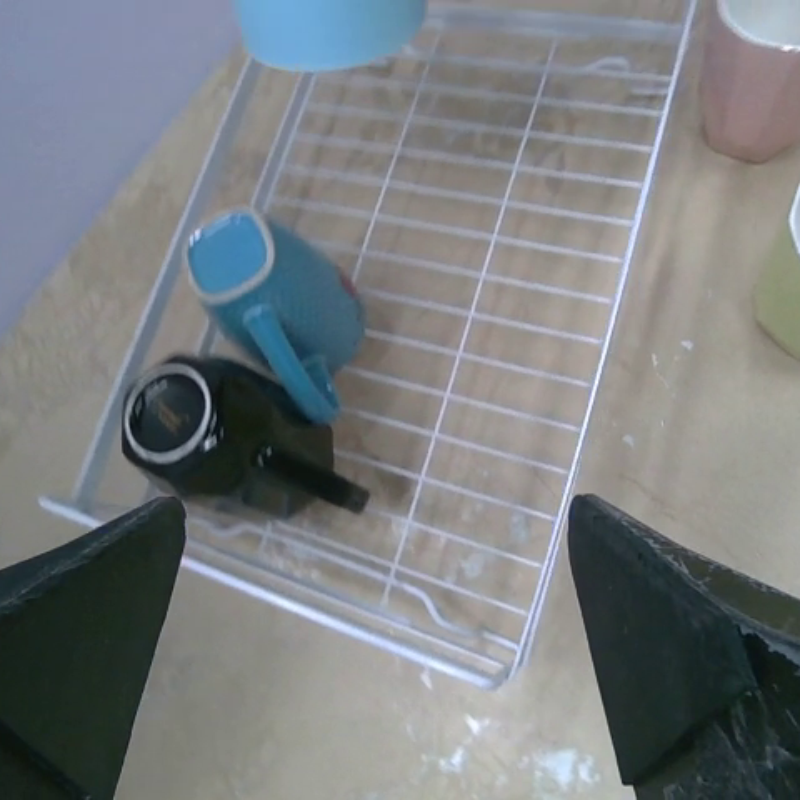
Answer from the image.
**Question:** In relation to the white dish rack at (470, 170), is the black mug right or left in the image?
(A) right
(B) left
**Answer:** (B) left

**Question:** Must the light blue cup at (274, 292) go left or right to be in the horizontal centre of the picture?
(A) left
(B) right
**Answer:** (B) right

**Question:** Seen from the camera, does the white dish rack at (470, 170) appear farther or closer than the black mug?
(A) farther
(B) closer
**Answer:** (A) farther

